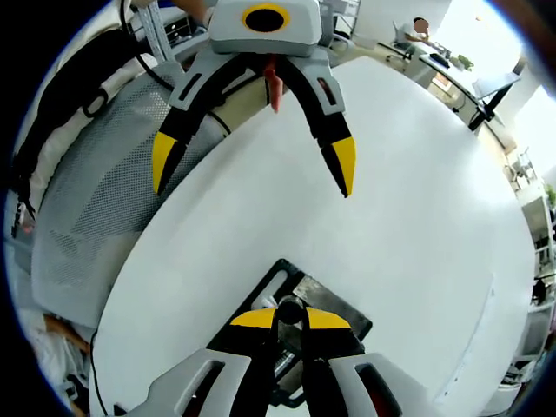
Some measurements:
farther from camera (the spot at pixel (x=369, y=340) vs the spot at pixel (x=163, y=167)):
the spot at pixel (x=369, y=340)
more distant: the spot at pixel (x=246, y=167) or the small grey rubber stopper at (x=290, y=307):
the spot at pixel (x=246, y=167)
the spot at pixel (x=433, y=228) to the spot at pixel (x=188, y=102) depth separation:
0.114 meters
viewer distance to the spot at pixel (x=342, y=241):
0.213 meters
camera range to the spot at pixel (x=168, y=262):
0.199 meters
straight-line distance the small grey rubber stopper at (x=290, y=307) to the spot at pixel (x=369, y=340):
0.144 meters
